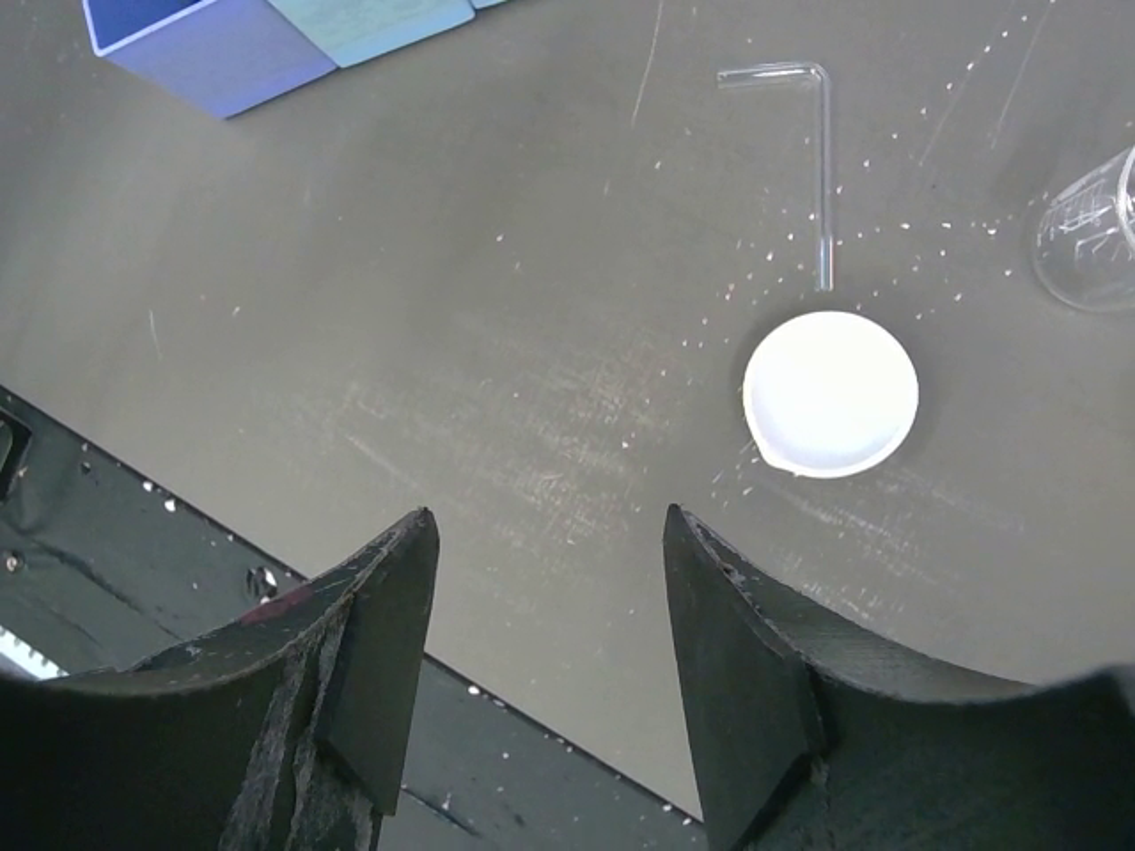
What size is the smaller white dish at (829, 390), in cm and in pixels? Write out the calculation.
True size ~ 6.5 cm
Edges: (743, 395), (917, 395)
Apparent size = 917 - 743 = 174 px
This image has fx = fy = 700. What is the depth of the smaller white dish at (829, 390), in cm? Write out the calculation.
Depth = focal length * true size / apparent size = 700 * 6.5 / 174 = 26.1 cm
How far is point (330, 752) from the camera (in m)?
0.08
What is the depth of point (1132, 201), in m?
0.22
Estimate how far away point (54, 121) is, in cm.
37.2
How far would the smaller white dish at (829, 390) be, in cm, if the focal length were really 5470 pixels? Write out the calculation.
Depth = focal length * true size / apparent size = 5470 * 6.5 / 174 = 204.3 cm
